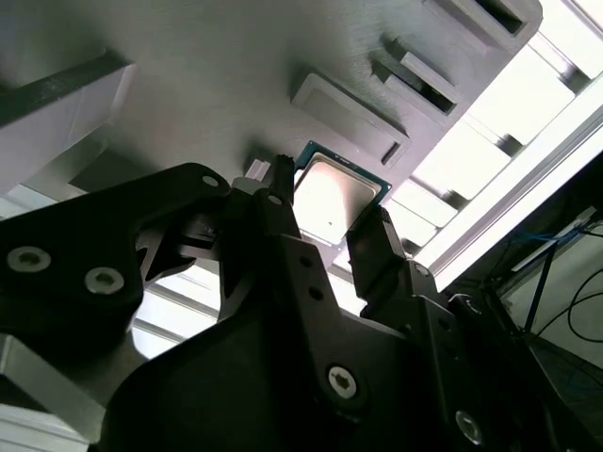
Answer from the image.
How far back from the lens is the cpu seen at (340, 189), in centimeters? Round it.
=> 14 cm
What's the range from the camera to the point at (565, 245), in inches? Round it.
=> 43 in
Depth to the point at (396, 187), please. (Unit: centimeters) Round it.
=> 20 cm
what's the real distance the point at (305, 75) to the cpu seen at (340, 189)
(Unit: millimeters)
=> 61 mm
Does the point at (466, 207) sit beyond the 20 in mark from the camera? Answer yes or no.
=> No
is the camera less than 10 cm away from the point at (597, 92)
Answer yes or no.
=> No
